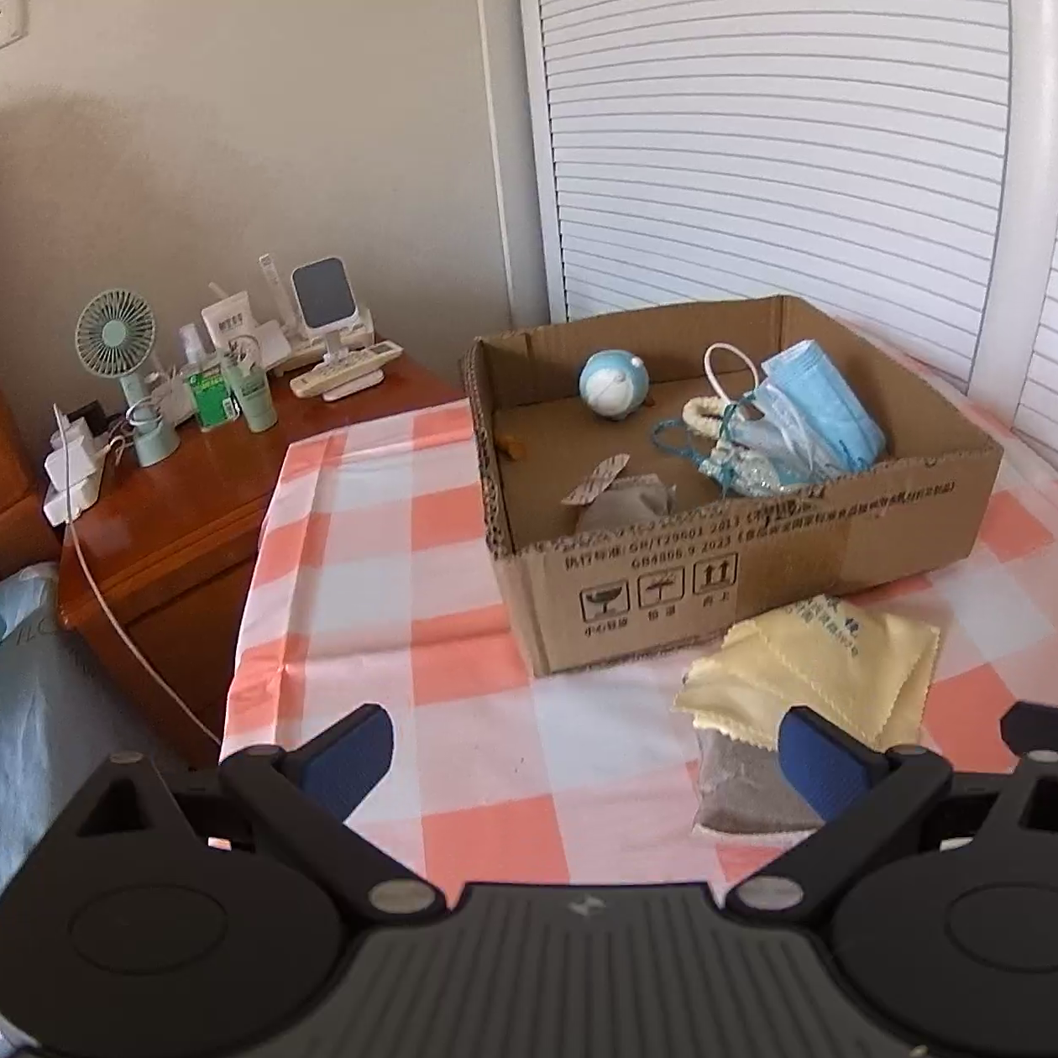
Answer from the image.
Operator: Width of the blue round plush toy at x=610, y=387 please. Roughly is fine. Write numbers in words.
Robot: Two inches
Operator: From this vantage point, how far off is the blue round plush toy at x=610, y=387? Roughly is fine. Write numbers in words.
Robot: Fifteen inches
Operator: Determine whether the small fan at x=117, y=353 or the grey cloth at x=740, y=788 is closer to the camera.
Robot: The grey cloth
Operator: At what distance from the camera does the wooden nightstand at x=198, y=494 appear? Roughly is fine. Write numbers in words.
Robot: Twenty-one inches
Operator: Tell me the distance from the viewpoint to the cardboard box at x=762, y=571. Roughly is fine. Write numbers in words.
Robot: Ten inches
